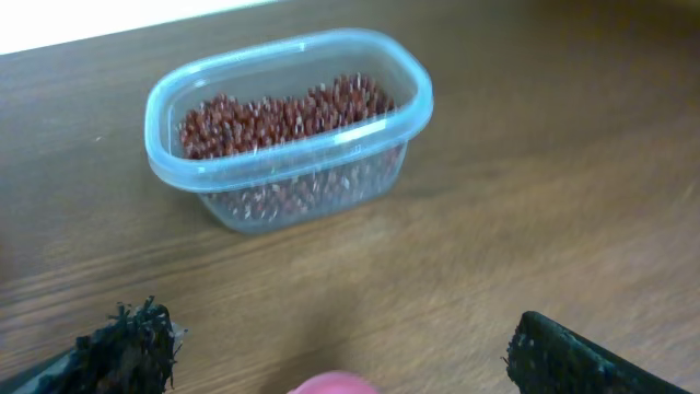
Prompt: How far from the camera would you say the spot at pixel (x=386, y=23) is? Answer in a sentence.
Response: The camera sees the spot at pixel (x=386, y=23) at a depth of 44.0 centimetres.

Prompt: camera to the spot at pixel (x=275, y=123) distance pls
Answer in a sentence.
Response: The spot at pixel (x=275, y=123) appears at a camera distance of 24.0 centimetres.

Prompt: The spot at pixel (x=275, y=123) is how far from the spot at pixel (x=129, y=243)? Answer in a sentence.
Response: The distance of the spot at pixel (x=129, y=243) from the spot at pixel (x=275, y=123) is about 12.5 centimetres.

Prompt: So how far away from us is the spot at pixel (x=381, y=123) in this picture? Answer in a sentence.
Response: The camera is separated from the spot at pixel (x=381, y=123) by 18.1 centimetres.

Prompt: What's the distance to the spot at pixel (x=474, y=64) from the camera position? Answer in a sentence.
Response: The spot at pixel (x=474, y=64) has a depth from the camera of 36.1 centimetres.

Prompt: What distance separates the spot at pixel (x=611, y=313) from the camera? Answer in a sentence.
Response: From where the picture was taken, the spot at pixel (x=611, y=313) is about 18.3 centimetres away.

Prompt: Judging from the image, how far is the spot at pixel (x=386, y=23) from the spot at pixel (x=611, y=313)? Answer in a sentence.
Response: The vector from the spot at pixel (x=386, y=23) to the spot at pixel (x=611, y=313) has a length of 38.7 centimetres.

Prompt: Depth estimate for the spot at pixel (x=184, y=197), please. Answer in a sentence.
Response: The distance between the lens and the spot at pixel (x=184, y=197) is 25.9 centimetres.

